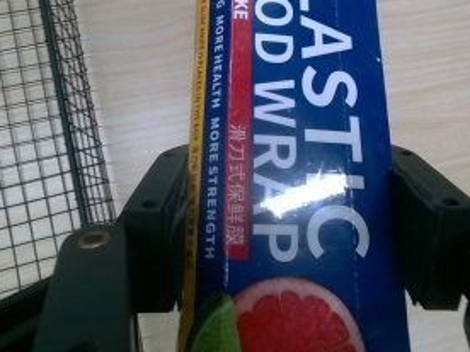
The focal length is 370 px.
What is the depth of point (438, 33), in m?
0.301
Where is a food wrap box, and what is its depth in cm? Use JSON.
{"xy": [292, 288], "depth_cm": 7.6}
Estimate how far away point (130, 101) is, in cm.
25.9
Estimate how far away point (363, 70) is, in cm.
9.6
